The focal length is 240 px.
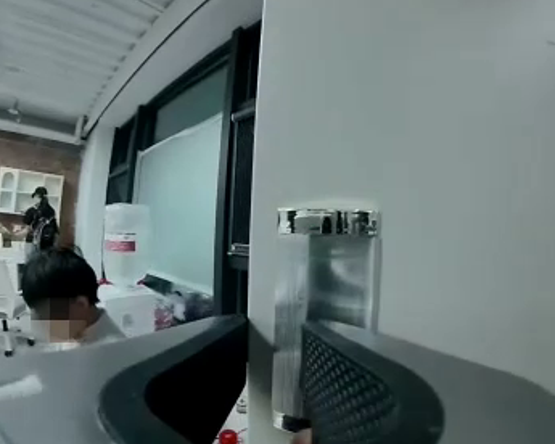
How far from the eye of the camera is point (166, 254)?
76.39 inches

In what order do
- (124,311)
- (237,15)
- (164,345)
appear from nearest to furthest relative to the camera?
1. (164,345)
2. (124,311)
3. (237,15)

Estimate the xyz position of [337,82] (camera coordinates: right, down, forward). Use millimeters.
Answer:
(29, -67, 105)

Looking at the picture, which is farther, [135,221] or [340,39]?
[135,221]

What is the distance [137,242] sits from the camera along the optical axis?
48.58 inches

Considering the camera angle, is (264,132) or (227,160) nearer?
(264,132)

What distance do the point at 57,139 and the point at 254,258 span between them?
15.377ft

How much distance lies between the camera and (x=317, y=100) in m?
0.11

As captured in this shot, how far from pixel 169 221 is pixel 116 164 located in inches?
71.78

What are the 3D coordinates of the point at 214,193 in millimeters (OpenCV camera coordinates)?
(-416, -185, 1574)

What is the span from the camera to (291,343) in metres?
0.10

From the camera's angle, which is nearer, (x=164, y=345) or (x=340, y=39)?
(x=164, y=345)

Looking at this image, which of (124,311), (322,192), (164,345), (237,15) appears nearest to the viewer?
(164,345)

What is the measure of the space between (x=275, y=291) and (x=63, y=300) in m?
0.69

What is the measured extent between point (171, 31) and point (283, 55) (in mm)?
2063

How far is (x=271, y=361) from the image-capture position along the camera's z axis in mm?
107

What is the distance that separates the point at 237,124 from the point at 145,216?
75.7 cm

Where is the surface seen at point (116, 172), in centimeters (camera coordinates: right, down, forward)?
(-212.3, -62.5, 283.2)

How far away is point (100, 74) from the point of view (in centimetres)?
217.6

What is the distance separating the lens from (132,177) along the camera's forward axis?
246.4 centimetres

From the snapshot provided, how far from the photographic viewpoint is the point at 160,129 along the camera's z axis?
7.722ft

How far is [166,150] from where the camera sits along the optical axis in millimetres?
2093

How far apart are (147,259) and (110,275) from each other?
22.8 cm
